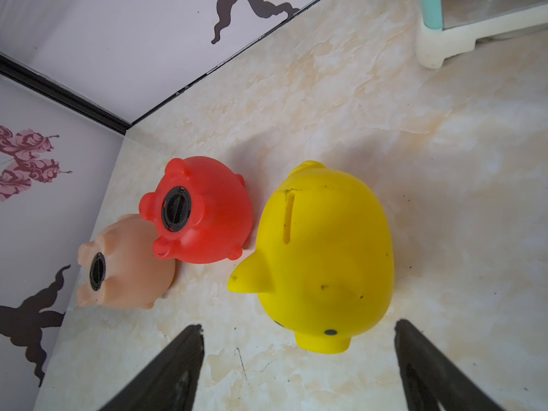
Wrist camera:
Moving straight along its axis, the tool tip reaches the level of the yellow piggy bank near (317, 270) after 3.8 cm.
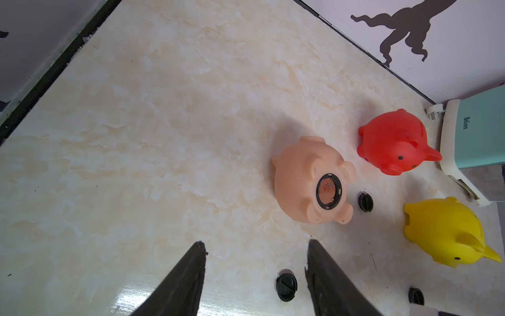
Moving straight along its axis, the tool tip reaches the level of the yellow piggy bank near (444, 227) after 17.2 cm.
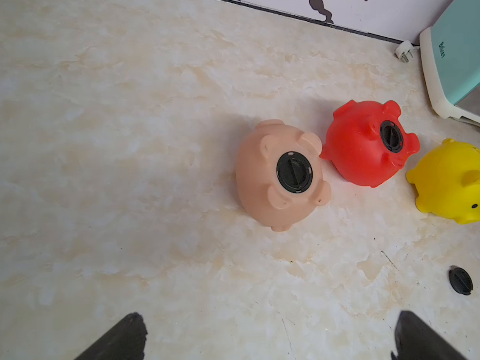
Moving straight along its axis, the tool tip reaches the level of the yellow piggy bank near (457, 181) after 26.8 cm.
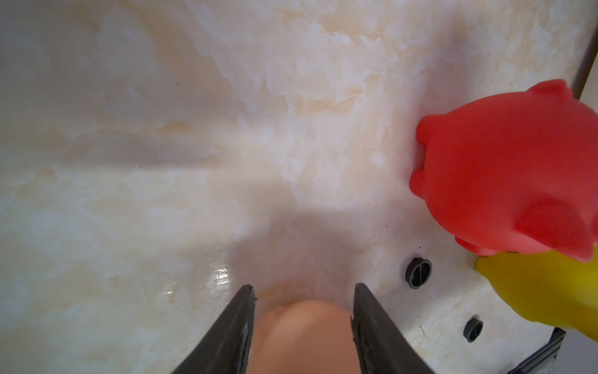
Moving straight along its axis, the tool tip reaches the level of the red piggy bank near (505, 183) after 5.6 cm.
